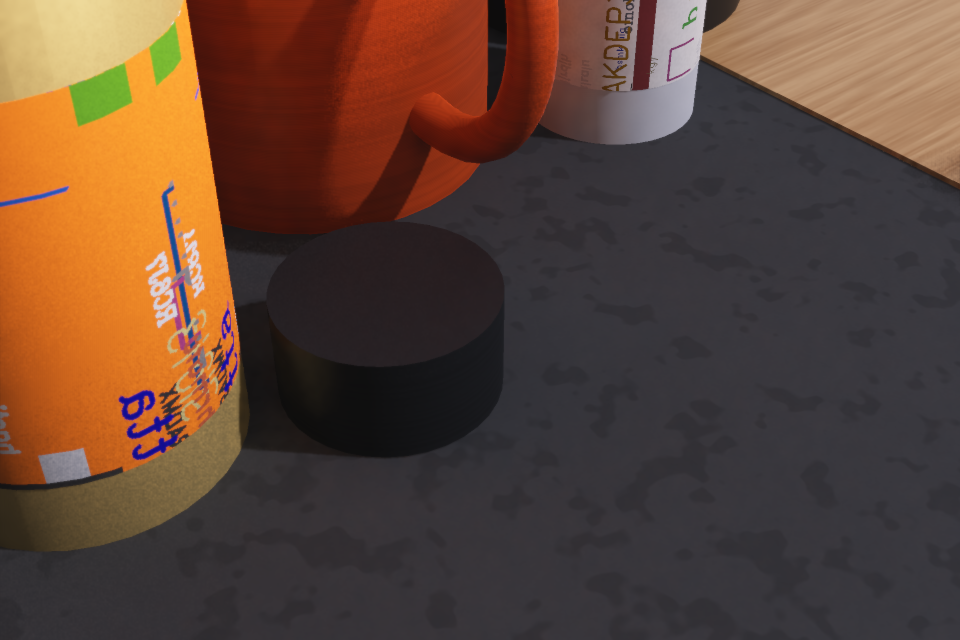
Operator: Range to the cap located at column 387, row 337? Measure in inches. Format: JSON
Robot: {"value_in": 8.6}
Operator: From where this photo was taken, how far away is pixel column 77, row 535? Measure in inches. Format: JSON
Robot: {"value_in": 8.2}
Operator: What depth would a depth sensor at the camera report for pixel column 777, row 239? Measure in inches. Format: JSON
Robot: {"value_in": 11.0}
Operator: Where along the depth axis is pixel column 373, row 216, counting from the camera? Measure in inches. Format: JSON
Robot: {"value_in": 11.1}
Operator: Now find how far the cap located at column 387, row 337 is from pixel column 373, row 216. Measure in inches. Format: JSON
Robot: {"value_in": 2.7}
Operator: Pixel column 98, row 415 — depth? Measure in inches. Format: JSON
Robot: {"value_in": 7.6}
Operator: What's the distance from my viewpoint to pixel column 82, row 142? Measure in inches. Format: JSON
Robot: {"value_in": 6.6}
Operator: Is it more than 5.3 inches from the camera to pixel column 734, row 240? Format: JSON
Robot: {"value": true}
